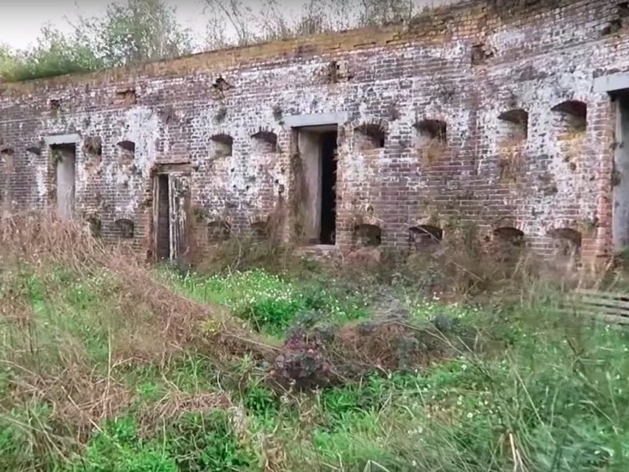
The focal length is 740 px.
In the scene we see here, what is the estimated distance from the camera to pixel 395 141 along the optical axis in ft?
37.7

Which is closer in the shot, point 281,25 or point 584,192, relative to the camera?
point 584,192

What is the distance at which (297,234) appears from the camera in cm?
1283

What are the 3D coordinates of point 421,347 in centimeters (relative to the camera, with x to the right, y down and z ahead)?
(95, 98, 650)

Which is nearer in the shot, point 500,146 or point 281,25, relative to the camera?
point 500,146

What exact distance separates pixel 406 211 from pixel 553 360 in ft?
23.8

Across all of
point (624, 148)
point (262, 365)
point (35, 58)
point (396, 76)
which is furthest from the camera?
point (35, 58)

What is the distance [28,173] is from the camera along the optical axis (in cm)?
1689

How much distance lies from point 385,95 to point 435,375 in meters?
6.70

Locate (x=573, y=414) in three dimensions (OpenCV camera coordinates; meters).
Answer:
(1.28, 0.88, 3.62)

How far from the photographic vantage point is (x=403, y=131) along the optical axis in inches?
449

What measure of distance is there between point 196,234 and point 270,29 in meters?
8.13

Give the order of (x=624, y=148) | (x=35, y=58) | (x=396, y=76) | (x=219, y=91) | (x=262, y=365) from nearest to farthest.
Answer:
(x=262, y=365) < (x=624, y=148) < (x=396, y=76) < (x=219, y=91) < (x=35, y=58)

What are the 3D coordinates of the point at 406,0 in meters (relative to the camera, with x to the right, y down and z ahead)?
(2.10, -5.36, 16.82)

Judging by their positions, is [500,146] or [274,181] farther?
[274,181]

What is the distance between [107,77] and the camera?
15535 mm

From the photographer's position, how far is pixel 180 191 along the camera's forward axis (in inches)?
565

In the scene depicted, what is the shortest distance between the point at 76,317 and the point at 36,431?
1786 mm

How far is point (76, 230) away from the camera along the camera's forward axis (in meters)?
7.17

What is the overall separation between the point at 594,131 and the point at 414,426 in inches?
235

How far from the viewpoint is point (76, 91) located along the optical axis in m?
16.1

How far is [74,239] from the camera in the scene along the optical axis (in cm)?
704

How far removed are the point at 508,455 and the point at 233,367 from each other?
3071mm
